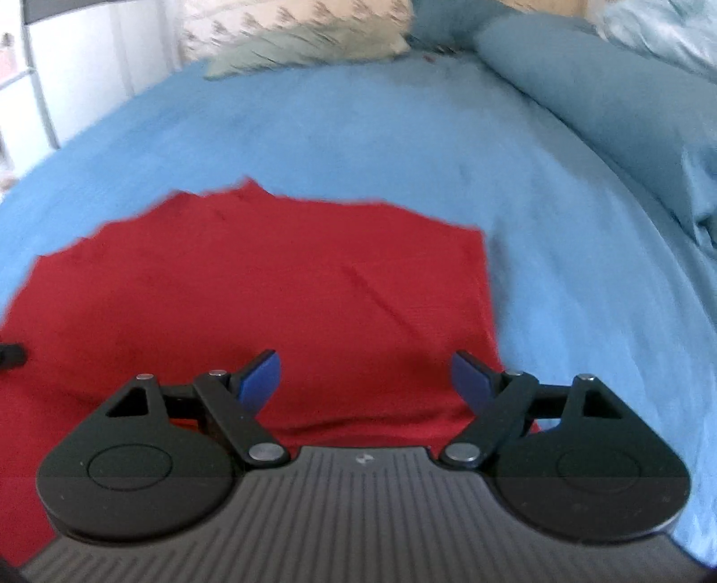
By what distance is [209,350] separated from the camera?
0.15 metres

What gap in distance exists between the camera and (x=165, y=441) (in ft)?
0.18

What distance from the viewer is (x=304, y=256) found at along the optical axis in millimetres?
192

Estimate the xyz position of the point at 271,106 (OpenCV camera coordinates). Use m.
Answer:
(-0.152, -0.287, 0.463)

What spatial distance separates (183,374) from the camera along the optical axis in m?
0.14

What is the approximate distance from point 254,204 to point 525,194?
213 millimetres

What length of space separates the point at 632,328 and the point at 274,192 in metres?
0.27

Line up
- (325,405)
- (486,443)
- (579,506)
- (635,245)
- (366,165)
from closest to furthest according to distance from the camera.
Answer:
(579,506)
(486,443)
(325,405)
(635,245)
(366,165)

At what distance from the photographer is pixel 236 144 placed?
34.2 centimetres

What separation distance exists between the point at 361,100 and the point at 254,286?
15.47 inches

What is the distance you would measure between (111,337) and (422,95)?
0.51 meters

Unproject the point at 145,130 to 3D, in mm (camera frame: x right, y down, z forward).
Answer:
(-411, -287, 470)

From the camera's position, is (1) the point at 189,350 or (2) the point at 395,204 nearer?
(1) the point at 189,350

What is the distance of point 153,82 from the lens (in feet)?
3.65

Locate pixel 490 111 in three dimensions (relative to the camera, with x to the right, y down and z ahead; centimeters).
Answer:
(17.4, -24.0, 39.3)

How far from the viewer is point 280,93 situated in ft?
1.76

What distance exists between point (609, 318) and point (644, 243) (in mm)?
102

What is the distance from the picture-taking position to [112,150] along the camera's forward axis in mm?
418

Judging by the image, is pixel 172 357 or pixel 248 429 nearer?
pixel 248 429

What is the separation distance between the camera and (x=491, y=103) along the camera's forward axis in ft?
1.39

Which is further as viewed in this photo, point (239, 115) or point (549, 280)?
point (239, 115)

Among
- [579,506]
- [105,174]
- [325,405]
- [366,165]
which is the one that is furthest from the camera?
[105,174]

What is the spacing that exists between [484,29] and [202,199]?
83.1 cm
